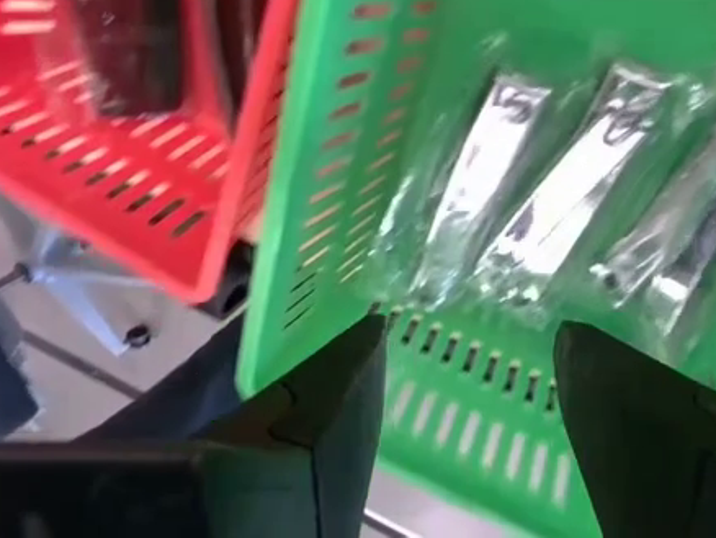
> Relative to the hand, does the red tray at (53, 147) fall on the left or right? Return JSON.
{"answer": "left"}
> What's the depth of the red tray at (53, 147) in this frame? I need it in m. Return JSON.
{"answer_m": 0.148}
